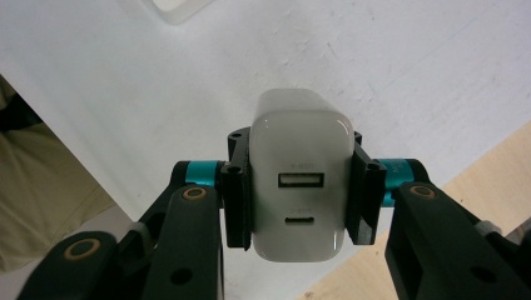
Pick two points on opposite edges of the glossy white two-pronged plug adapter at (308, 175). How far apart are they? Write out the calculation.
True size: about 3.2 cm
Edges: (252, 175), (350, 175)
Size in the image = 350 - 252 = 98 px
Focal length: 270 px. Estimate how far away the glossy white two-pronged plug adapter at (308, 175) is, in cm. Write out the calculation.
Depth = focal length * true size / size in the image = 270 * 3.2 / 98 = 8.8 cm
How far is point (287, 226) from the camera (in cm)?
9.3
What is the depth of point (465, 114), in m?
0.267
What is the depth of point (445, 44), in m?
0.256
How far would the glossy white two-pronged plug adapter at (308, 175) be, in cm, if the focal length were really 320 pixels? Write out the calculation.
Depth = focal length * true size / size in the image = 320 * 3.2 / 98 = 10.4 cm
